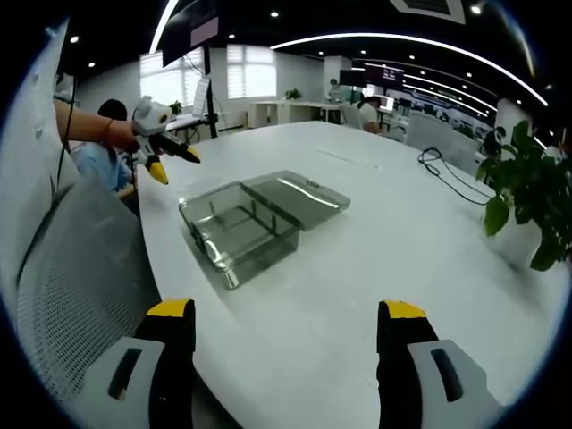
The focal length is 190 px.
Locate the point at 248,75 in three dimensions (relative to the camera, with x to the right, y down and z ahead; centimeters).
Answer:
(-102.8, -392.4, 402.2)

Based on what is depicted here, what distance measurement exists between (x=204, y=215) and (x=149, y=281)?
5.75 inches

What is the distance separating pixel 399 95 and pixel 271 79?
437.2 centimetres

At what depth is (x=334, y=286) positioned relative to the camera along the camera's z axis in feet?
0.691

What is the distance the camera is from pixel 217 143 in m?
0.750

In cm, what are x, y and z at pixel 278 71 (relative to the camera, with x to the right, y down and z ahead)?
(-24.1, -439.1, 441.0)

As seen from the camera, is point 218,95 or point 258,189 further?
point 218,95

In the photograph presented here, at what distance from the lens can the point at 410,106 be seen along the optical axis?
4.568 meters

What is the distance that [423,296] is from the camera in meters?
0.184

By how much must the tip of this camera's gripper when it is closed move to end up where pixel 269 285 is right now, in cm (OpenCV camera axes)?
(-2.4, 1.7, 8.8)

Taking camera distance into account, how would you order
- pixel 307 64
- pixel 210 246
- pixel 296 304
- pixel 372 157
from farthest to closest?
pixel 307 64 → pixel 372 157 → pixel 210 246 → pixel 296 304

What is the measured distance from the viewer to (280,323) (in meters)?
0.174

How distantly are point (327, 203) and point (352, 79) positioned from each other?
3.924m

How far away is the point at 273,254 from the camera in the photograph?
0.223m

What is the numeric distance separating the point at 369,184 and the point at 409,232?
0.584ft

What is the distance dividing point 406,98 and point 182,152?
721.5 centimetres

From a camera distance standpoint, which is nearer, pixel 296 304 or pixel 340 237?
pixel 296 304

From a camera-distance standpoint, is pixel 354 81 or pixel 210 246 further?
pixel 354 81

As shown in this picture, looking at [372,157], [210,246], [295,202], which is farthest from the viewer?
[372,157]

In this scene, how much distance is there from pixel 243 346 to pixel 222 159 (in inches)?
21.50

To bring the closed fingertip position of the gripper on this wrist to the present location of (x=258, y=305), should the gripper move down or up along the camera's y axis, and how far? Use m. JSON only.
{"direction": "down", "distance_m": 0.034}

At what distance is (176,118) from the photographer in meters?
2.448

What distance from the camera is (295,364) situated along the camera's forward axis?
0.453 ft

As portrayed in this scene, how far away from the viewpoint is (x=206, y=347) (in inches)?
5.74

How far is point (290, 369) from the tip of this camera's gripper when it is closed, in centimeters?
7.8

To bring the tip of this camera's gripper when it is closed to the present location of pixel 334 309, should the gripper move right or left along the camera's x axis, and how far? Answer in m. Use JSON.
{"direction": "right", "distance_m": 0.049}

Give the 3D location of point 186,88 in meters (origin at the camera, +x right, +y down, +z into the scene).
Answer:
(-2.453, -3.181, 3.341)
